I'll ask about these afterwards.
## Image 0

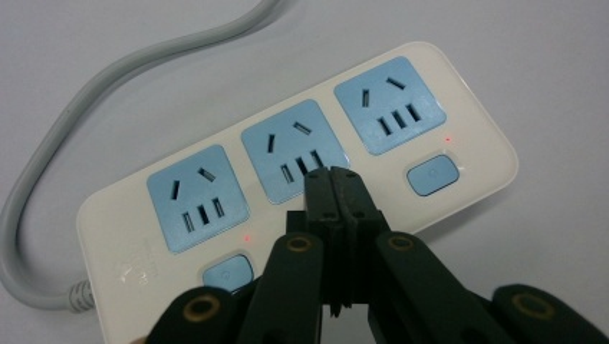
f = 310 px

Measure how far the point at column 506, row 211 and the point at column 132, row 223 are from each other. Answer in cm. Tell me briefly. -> That's roughly 15.9 cm.
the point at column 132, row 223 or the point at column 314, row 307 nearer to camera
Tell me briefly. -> The point at column 314, row 307 sits closer.
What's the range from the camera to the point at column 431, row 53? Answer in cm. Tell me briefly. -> 13.0 cm or so.
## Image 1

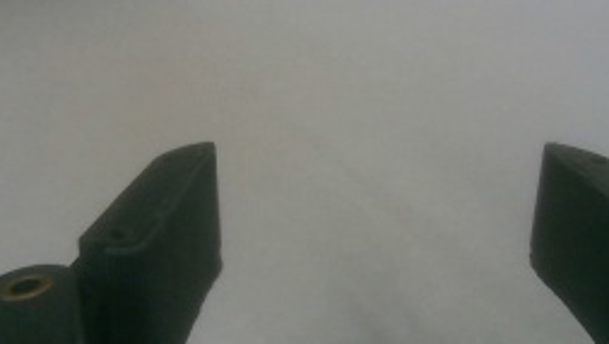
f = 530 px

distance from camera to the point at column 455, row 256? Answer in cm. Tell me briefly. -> It's roughly 18.6 cm from the lens.
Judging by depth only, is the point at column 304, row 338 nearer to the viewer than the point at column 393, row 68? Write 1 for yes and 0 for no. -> 1
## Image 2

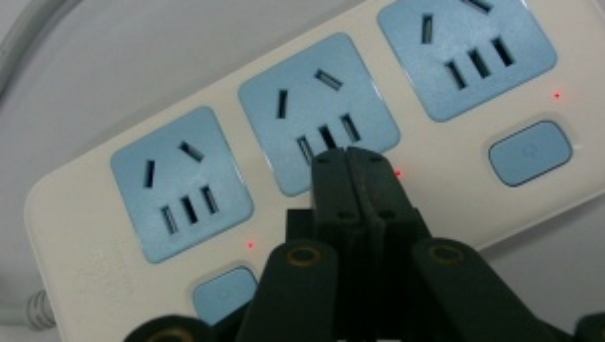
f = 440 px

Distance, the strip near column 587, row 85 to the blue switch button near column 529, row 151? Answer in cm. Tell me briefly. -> Around 2.1 cm, point to point.
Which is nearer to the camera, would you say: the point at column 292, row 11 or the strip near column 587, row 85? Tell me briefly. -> The strip near column 587, row 85 is nearer the lens.
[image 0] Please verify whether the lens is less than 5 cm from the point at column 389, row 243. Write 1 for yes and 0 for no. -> 0
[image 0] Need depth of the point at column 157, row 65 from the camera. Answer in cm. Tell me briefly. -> 17.8 cm, roughly.
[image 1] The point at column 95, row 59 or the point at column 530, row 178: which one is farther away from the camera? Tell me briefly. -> The point at column 95, row 59 is deeper.
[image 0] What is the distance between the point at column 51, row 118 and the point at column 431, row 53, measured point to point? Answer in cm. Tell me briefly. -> Estimated: 20.3 cm.
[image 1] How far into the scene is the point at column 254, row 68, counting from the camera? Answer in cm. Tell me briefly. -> Estimated at 24.8 cm.
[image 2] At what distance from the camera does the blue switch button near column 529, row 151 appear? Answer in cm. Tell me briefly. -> That's 10.3 cm.
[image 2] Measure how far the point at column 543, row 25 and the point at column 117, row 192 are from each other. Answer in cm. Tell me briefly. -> Close to 12.2 cm.
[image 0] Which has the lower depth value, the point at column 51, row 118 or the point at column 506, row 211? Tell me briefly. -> That would be the point at column 506, row 211.
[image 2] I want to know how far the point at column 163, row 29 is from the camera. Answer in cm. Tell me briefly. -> Its depth is about 16.2 cm.
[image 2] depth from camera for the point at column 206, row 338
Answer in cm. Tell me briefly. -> 5.7 cm.
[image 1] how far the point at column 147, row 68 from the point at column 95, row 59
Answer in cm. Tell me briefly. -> Looks like 3.1 cm.
